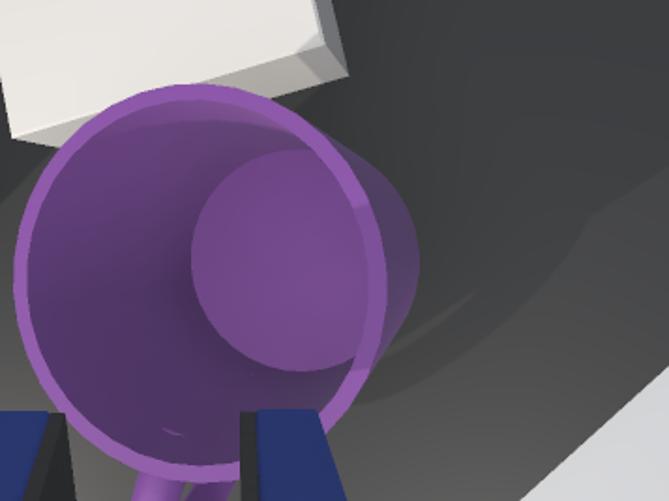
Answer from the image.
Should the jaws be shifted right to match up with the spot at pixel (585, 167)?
yep
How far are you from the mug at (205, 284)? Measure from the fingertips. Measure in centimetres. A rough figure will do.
approximately 12 centimetres
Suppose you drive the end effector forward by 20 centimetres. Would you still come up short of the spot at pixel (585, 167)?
nope
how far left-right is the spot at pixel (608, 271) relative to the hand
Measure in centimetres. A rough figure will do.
right by 11 centimetres
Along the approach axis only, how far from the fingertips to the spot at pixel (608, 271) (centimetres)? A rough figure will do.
approximately 9 centimetres
